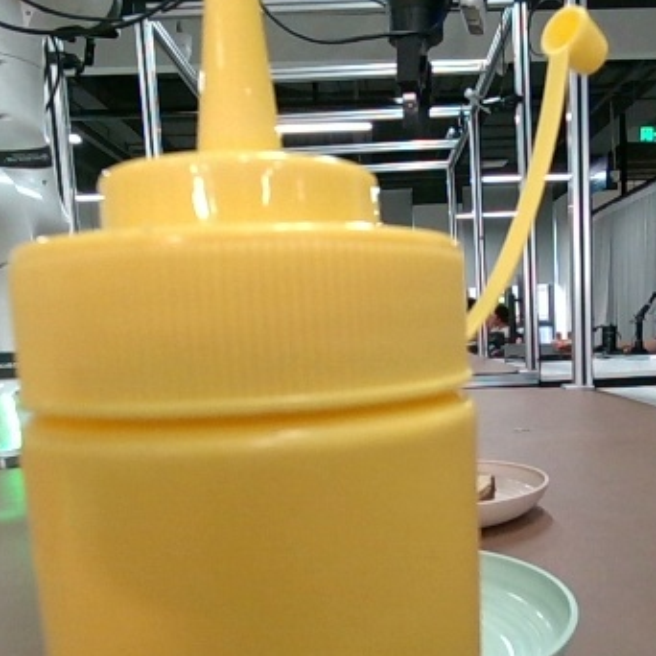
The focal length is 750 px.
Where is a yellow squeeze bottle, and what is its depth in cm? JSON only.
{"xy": [254, 549], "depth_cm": 8.4}
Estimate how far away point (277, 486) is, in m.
0.083
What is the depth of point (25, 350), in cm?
8.8
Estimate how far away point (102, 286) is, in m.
0.080
